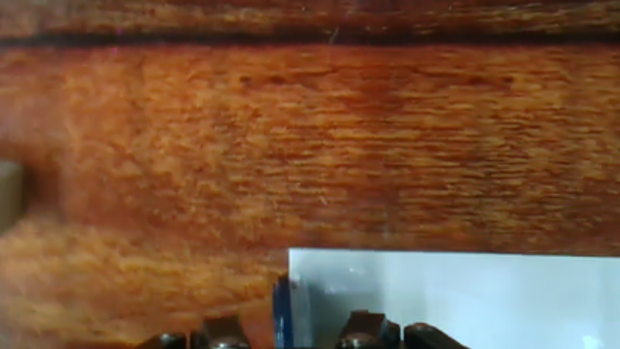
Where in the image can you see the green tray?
There isn't a green tray in this view.
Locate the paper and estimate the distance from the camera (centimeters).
(547, 323), 33.8 cm
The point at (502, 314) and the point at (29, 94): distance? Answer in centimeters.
About 24.6 cm.
